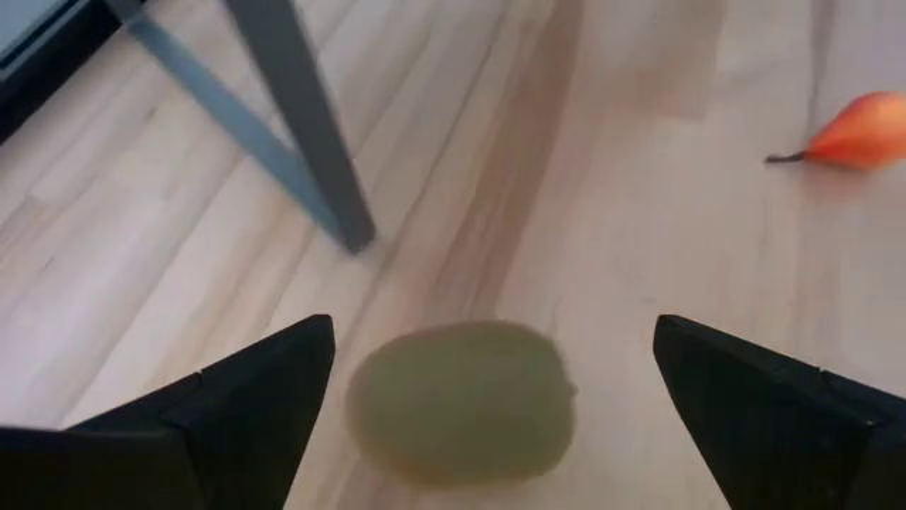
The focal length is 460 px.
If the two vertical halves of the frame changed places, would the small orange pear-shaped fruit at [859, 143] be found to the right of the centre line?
no
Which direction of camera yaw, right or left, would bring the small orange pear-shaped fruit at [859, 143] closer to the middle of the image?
right
